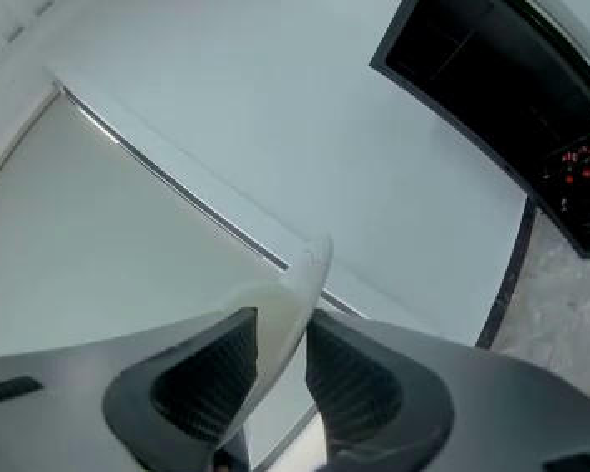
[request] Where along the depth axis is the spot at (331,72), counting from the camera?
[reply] From where the picture was taken, the spot at (331,72) is about 86.4 centimetres away.
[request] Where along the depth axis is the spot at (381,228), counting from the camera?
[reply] From where the picture was taken, the spot at (381,228) is about 82.0 centimetres away.
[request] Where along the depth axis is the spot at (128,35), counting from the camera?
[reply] From where the picture was taken, the spot at (128,35) is about 79.5 centimetres away.
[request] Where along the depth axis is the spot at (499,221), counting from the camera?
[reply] From where the picture was taken, the spot at (499,221) is about 87.8 centimetres away.
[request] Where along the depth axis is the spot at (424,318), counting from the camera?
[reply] From where the picture was taken, the spot at (424,318) is about 80.6 centimetres away.
